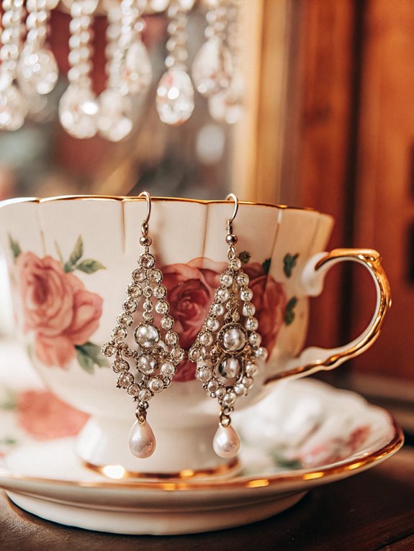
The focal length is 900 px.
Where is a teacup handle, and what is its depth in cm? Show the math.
Position in the image: (315, 289)
Endpoints: (312, 372), (366, 249)
Size in the image = sqrt((366 - 312)**2 + (372 - 249)**2) = 134 px
Physical size ~ 3.6 cm
Depth = focal length * physical size / size in the image = 900 * 3.6 / 134 = 24.2 cm
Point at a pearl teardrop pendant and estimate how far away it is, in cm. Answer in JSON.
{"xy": [142, 440], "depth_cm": 21.4}
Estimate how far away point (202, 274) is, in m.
0.220
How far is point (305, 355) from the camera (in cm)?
24.7
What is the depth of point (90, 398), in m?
0.234
